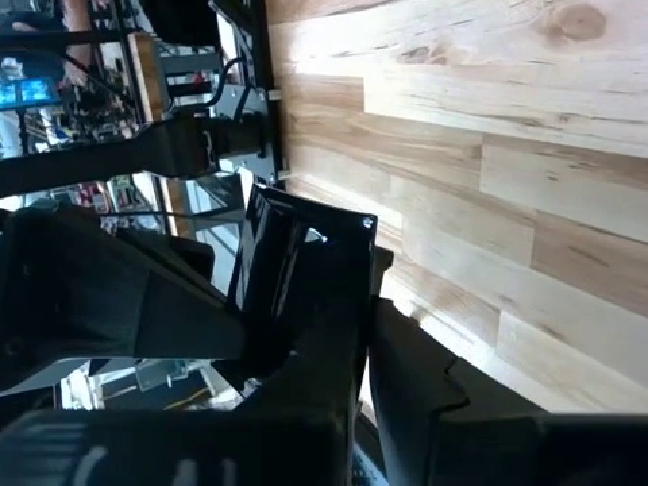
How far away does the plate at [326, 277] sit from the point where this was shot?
About 0.125 metres.
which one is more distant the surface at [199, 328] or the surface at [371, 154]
I think the surface at [371, 154].
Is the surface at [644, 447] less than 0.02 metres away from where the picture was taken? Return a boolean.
False
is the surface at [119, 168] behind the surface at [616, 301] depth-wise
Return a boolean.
True
